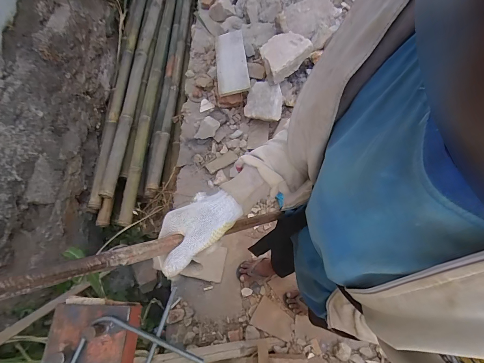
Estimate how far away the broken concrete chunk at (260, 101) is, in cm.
152.9
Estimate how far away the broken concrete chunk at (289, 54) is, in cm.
149.2
